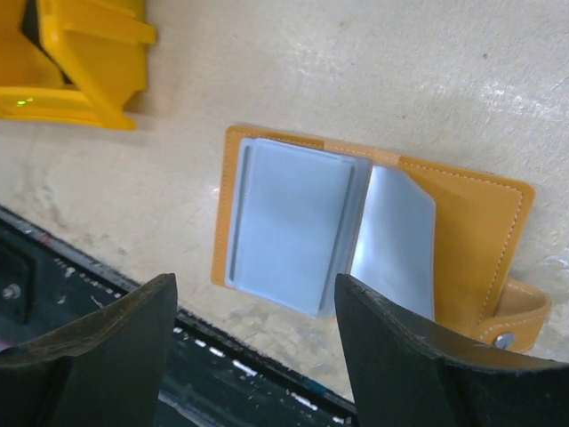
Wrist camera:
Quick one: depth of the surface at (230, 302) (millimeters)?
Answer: 261
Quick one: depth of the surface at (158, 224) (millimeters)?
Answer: 269
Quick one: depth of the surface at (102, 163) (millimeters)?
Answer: 274
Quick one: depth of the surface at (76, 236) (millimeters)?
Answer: 303
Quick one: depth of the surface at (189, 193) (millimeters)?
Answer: 253
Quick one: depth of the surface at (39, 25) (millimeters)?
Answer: 251
